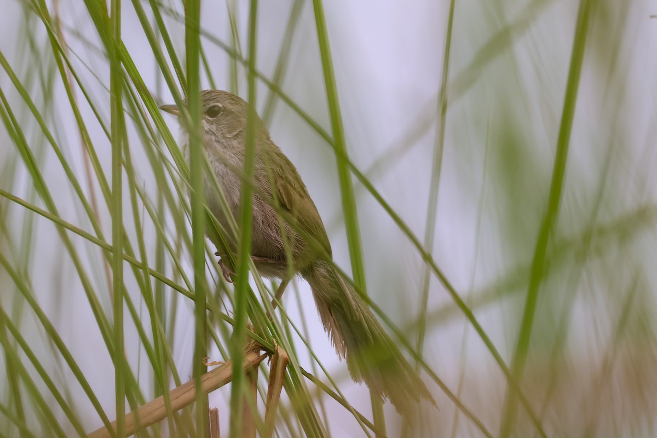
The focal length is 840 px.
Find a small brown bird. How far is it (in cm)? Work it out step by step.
Pixel: (297, 247)
Edges: (202, 92), (410, 410)
Span in the image = √((410 - 202)² + (410 - 92)²) = 380 px
True span ≈ 14.3 cm
Distance = focal length · true span / span in the image = 840 · 14.3 / 380 = 31.6 cm
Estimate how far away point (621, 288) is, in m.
0.19
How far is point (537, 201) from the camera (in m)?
0.19
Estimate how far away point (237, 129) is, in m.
0.34
